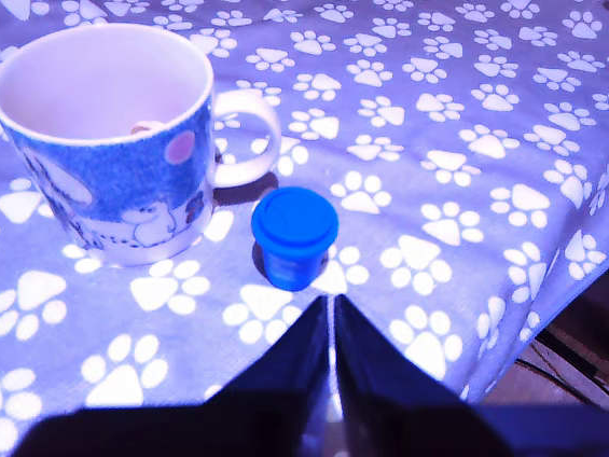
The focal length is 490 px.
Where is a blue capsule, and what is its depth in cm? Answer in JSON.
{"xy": [293, 234], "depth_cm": 19.5}
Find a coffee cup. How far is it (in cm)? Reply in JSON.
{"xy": [104, 144], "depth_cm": 16.6}
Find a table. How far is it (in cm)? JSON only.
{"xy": [480, 70], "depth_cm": 37.0}
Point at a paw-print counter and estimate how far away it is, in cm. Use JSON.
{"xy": [480, 100], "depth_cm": 34.1}
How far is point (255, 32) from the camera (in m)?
0.377
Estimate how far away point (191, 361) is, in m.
0.198
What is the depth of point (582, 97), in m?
0.355
